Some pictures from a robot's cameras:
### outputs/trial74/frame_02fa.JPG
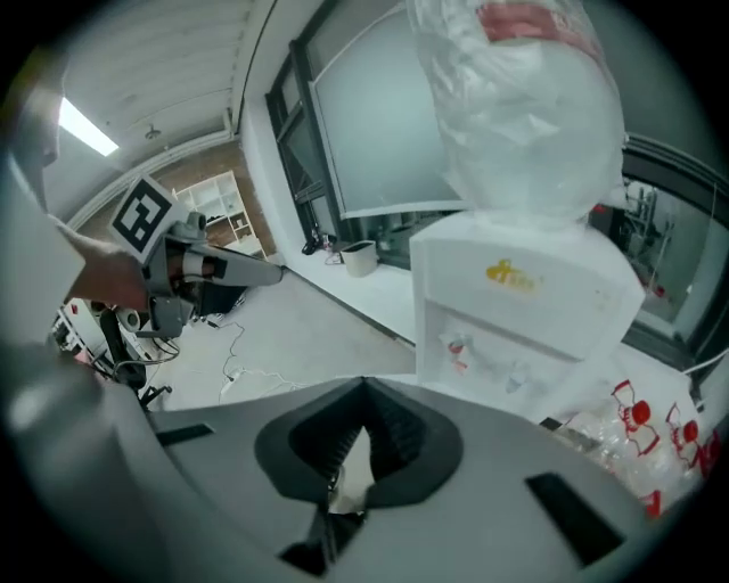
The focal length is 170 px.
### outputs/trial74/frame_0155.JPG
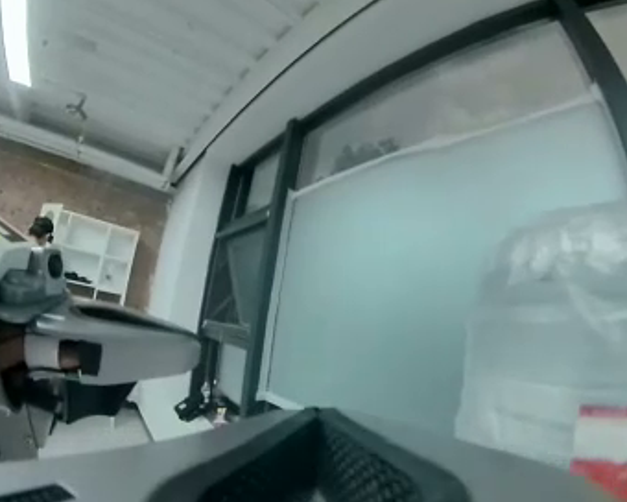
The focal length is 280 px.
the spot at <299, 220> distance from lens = 1.6 m
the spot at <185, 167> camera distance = 2.8 m
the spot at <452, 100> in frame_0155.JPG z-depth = 1.1 m
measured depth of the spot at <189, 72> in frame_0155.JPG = 1.8 m
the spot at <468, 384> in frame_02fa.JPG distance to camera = 0.3 m
